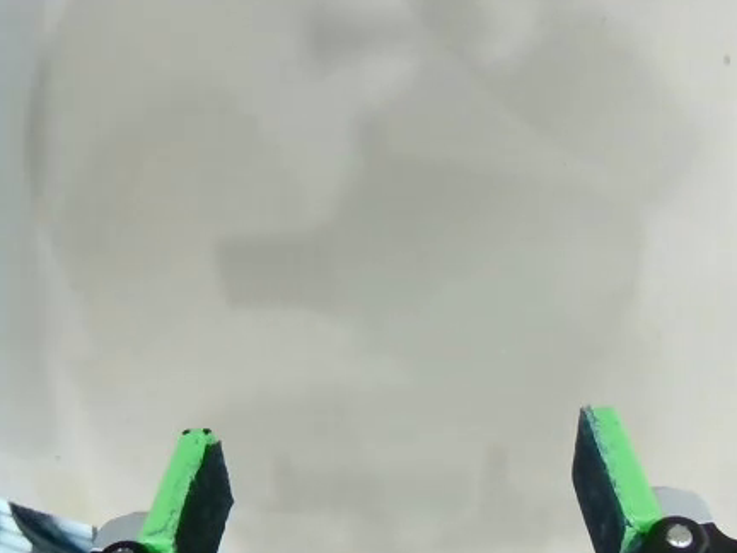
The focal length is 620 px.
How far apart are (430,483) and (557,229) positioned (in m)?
0.129

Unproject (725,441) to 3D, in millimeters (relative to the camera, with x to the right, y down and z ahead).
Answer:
(163, 74, 243)

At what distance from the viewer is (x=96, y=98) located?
0.690ft

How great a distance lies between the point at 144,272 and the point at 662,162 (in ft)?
0.660

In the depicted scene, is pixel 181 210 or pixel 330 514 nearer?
pixel 181 210

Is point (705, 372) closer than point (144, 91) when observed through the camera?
No

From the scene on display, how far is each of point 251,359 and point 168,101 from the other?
0.108 metres

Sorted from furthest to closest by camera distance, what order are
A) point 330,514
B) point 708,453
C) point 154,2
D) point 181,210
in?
point 330,514 > point 708,453 > point 181,210 > point 154,2

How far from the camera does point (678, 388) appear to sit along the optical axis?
0.234m

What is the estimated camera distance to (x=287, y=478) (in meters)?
0.276

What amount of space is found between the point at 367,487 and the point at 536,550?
9.4 centimetres

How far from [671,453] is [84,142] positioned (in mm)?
280

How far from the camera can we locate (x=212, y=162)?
21.7 cm

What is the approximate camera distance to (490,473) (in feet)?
0.860

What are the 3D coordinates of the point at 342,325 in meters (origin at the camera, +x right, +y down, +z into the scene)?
(-0.010, 0.019, 0.238)

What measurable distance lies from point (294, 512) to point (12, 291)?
6.69 inches

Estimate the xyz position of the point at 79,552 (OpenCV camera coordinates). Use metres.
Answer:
(-0.300, 0.280, 0.545)

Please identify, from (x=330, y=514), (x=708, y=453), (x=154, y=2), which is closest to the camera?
(x=154, y=2)

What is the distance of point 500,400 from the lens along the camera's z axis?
24.5 centimetres

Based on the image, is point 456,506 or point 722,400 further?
point 456,506

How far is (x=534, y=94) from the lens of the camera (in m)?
0.195

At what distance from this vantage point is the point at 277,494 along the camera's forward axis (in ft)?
0.920

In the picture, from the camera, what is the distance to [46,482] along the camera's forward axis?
30.2 cm
